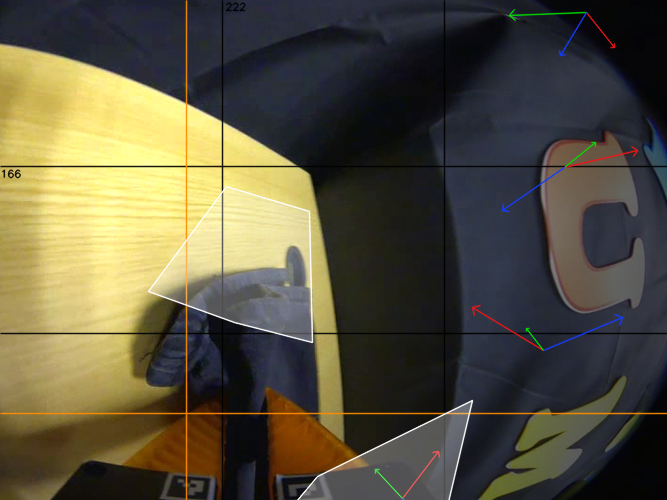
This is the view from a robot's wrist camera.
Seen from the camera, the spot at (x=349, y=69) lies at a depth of 15.2 inches.
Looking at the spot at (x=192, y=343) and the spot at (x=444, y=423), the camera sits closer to the spot at (x=192, y=343).
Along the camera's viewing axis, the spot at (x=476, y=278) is 13.5 inches out.
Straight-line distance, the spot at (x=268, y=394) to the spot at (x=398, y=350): 11.3 inches.
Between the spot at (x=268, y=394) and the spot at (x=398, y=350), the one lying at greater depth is the spot at (x=398, y=350).
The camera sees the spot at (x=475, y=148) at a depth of 13.3 inches.
